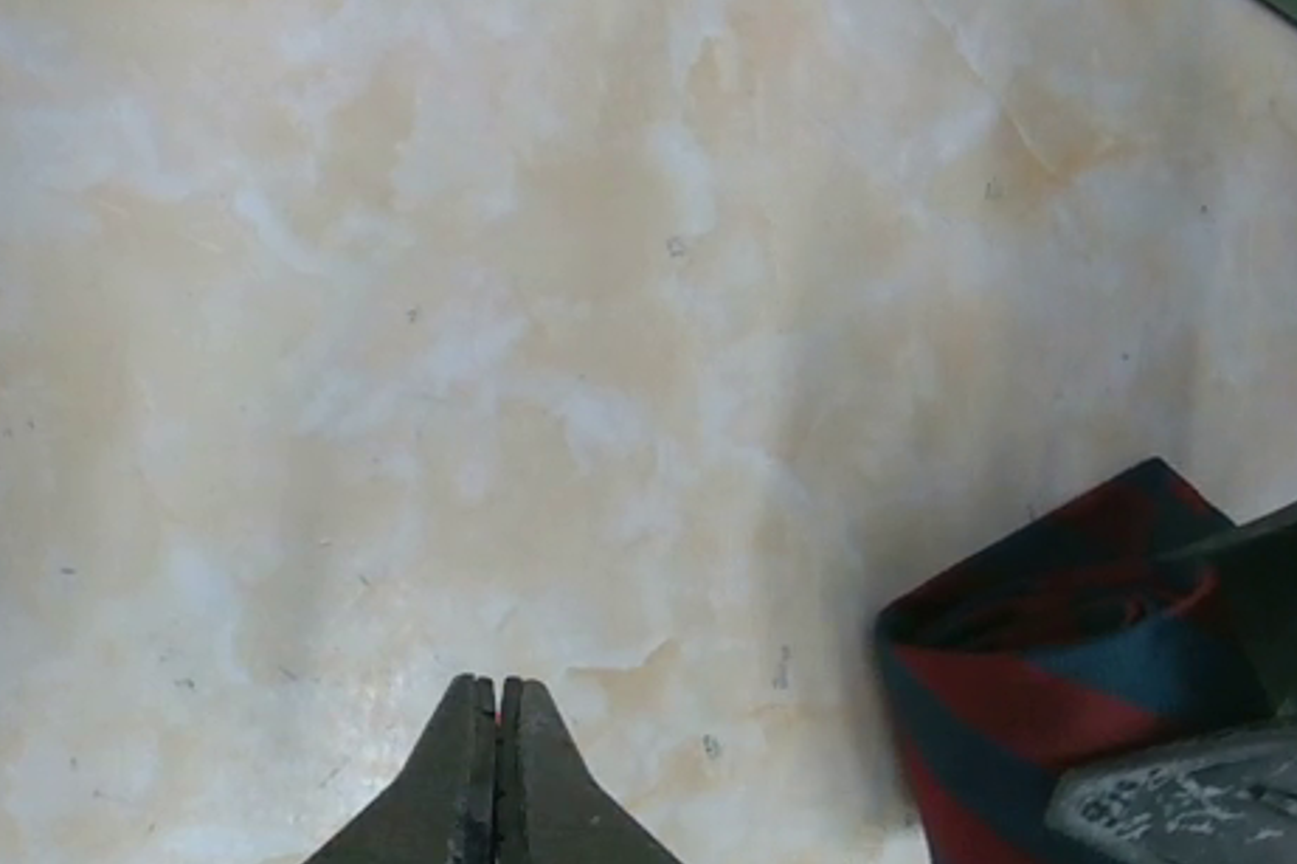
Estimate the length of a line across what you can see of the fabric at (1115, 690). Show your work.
Real size: about 6.9 cm
Opposite edges: (893, 732), (1247, 666)
Apparent size = sqrt((1247 - 893)^2 + (732 - 666)^2) = 360 px
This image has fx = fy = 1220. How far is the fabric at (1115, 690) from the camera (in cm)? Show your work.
Distance = focal length * real size / apparent size = 1220 * 6.9 / 360 = 23.4 cm
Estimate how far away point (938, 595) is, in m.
0.287
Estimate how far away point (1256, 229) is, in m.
0.356
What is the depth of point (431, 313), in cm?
23.4
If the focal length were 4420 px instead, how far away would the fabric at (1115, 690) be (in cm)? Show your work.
Distance = focal length * real size / apparent size = 4420 * 6.9 / 360 = 84.7 cm
